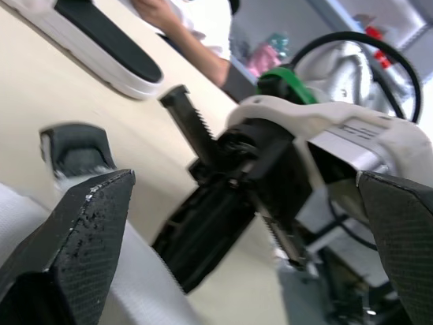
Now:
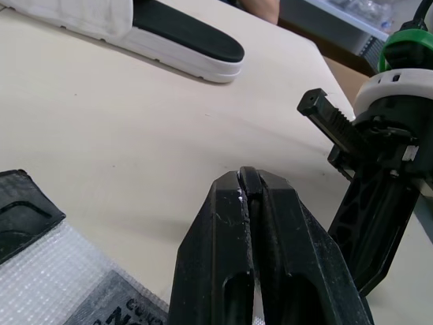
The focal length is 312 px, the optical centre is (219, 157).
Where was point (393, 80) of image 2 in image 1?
[255, 102]
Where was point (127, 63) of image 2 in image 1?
[33, 40]
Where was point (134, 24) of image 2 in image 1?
[56, 8]
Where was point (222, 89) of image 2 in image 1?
[128, 102]
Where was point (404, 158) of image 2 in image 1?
[244, 169]
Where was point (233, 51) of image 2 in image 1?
[151, 72]
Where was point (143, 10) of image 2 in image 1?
[75, 5]
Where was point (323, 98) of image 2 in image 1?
[183, 95]
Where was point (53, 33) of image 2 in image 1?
out of view
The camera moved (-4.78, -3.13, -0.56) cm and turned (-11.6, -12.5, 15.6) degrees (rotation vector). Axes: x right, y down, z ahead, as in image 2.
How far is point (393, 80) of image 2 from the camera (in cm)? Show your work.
Same point in image 1: (255, 102)
Lens distortion: small
With the camera's turn undone = (255, 102) rotated by (11.6, 12.5, -15.6) degrees = (303, 11)
Shift in x = 303 - 393 = -90 px
Pixels from centre = 303 - 219 = 84 px
Depth = (focal length × move right - pixels from centre × move ahead) / shift = (312 × (-4.78) - 84 × (-0.56)) / (-90) = (-1491.36 - (-47.04)) / (-90) = -1444.32 / (-90) = 16.0 cm
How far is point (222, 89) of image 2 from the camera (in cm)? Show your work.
Same point in image 1: (128, 102)
Lens distortion: small
With the camera's turn undone = (128, 102) rotated by (11.6, 12.5, -15.6) degrees = (175, 56)
Shift in x = 175 - 222 = -47 px
Pixels from centre = 175 - 219 = -44 px
Depth = (focal length × move right - pixels from centre × move ahead) / shift = (312 × (-4.78) - (-44) × (-0.56)) / (-47) = (-1491.36 - 24.64) / (-47) = -1516 / (-47) = 32.3 cm
